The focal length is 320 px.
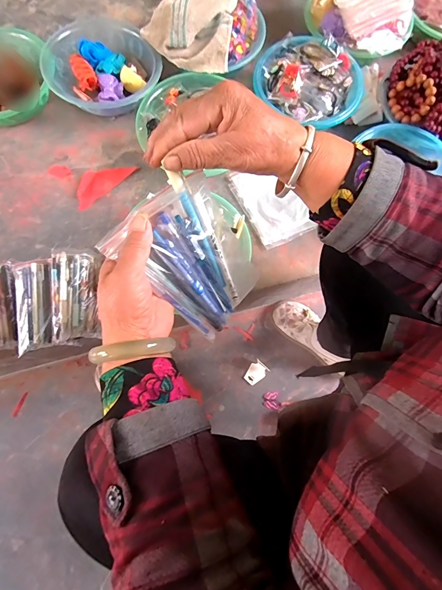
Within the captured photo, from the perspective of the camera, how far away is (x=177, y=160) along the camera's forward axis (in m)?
0.252

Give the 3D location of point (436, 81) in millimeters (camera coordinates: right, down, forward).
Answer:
(419, -414, 615)

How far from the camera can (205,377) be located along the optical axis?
76.1 cm

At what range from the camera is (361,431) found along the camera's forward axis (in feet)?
0.753

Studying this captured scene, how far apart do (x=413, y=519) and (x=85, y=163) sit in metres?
0.762

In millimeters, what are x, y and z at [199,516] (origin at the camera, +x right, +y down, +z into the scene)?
(-16, 158, 225)

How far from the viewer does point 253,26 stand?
2.239 ft

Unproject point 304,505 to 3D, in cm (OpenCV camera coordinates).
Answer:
(6.2, 15.7, 23.6)

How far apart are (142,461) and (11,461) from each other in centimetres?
67.1

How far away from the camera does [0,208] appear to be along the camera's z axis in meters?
0.656

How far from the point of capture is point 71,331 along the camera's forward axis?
554mm

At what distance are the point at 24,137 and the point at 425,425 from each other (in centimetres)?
86.1

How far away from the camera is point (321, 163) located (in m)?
0.263

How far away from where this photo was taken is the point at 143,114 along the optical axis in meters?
0.630

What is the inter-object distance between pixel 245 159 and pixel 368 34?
2.268 feet

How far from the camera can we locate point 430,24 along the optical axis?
727 mm

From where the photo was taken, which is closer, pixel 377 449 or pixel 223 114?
pixel 377 449

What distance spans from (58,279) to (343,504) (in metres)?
0.531

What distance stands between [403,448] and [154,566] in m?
0.184

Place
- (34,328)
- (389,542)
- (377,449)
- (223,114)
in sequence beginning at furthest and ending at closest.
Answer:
(34,328), (223,114), (377,449), (389,542)

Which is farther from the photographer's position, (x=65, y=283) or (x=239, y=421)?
(x=239, y=421)

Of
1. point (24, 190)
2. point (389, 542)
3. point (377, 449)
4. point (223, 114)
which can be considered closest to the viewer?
point (389, 542)
